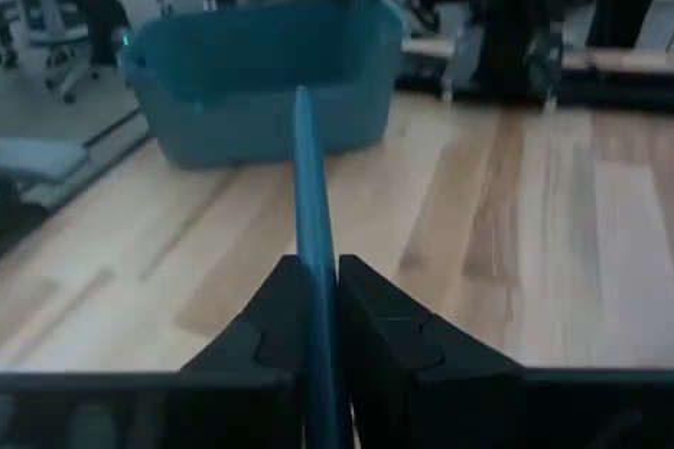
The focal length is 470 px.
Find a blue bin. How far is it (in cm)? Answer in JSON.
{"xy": [217, 65], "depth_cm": 58.2}
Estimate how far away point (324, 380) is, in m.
0.088
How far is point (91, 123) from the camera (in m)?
2.650
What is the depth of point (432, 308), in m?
0.317
